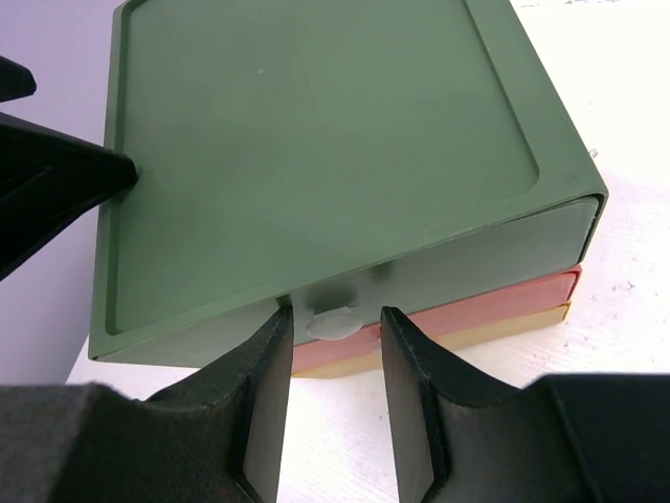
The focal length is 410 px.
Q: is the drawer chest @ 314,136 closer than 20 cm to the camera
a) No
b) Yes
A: b) Yes
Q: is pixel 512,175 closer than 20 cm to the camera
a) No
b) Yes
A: b) Yes
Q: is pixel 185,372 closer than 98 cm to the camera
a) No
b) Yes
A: b) Yes
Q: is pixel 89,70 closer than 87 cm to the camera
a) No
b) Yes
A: b) Yes
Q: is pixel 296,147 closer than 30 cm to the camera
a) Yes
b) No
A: a) Yes
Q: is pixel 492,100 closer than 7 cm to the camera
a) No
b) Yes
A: a) No
